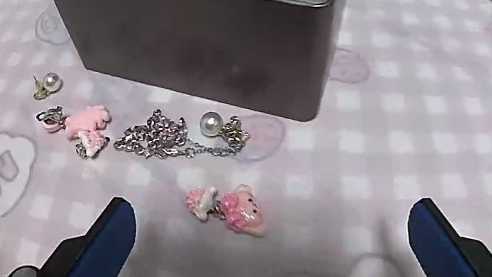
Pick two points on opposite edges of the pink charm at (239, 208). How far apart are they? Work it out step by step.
Physical size ~ 1.9 cm
Edge pixels: (232, 192), (250, 234)
Size in the image = sqrt((250 - 232)**2 + (234 - 192)**2) = 46 px
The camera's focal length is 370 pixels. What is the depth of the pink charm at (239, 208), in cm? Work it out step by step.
Depth = focal length * physical size / size in the image = 370 * 1.9 / 46 = 15.3 cm
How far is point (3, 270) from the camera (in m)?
0.122
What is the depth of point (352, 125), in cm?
17.5
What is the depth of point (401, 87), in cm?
19.0
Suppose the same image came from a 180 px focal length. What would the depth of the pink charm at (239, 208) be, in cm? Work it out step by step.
Depth = focal length * physical size / size in the image = 180 * 1.9 / 46 = 7.4 cm
